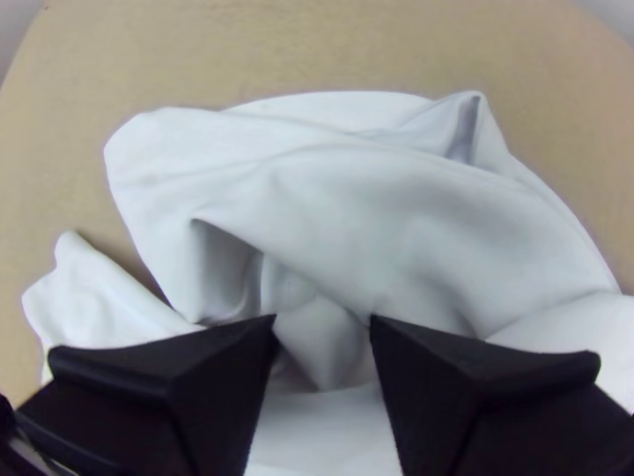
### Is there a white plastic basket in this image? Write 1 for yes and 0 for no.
0

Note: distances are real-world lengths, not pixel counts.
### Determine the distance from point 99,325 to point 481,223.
Straight line: 22.9 cm.

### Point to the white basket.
I can't see the white basket here.

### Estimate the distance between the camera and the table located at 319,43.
It's about 17.1 cm away.

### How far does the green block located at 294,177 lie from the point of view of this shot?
The camera can't see the green block from here.

